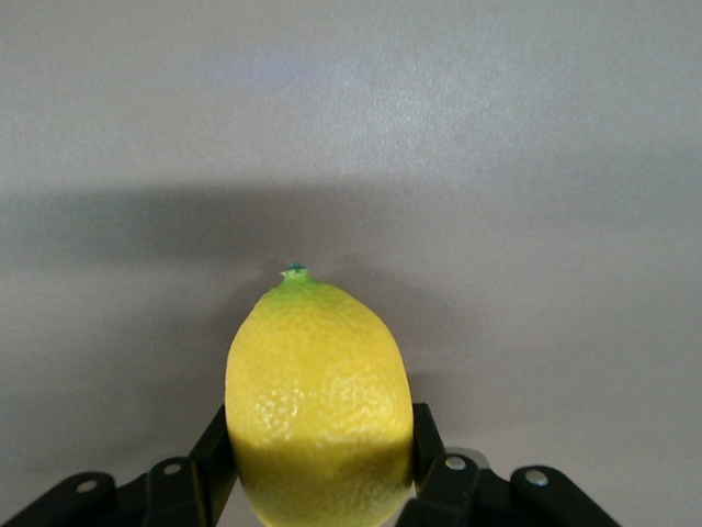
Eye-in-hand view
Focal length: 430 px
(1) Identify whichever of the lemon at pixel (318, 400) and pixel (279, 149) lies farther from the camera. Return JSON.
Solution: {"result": "pixel (279, 149)"}
